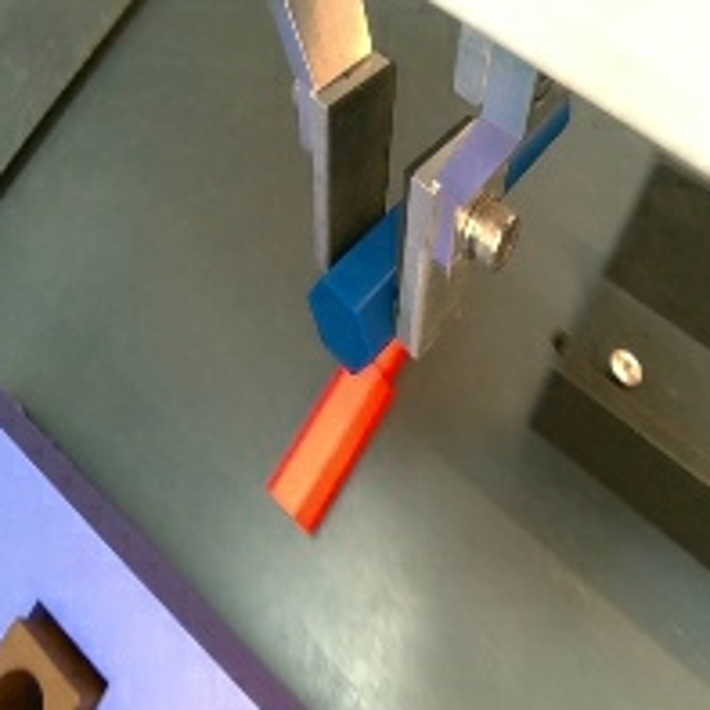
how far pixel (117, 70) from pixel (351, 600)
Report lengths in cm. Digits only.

25

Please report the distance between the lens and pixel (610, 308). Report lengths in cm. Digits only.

23

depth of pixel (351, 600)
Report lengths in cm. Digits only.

22

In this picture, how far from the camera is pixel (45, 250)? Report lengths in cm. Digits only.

29

